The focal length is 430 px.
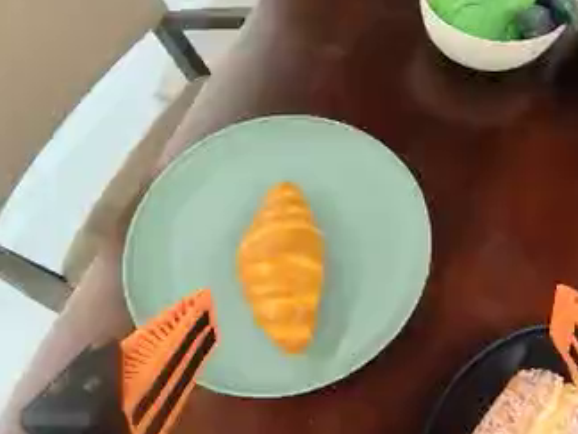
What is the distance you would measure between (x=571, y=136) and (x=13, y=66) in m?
0.714

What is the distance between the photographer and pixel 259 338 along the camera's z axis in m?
0.350

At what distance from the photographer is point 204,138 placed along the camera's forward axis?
46.6 cm

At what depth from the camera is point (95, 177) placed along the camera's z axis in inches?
57.17

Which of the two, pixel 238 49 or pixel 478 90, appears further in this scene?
pixel 238 49

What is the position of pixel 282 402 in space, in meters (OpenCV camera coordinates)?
(-0.003, 0.141, 0.333)

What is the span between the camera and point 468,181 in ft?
1.283

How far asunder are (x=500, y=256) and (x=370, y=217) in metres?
0.123

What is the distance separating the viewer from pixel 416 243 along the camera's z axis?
35.7 cm

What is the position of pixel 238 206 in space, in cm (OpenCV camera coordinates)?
(-4.4, -1.0, 41.3)

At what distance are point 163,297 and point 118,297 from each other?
0.041 metres

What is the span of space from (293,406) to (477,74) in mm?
389

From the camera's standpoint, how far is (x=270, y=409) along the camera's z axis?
0.333 m

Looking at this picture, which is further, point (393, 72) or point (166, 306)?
point (393, 72)

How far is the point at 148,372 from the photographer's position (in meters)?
0.143

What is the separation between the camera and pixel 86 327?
39.0cm

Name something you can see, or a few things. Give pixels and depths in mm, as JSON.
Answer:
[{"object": "green plate", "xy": [379, 197], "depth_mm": 388}, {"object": "orange-brown croissant", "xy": [279, 270], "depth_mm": 335}]

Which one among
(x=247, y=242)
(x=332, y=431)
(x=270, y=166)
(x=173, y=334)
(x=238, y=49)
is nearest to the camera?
(x=173, y=334)
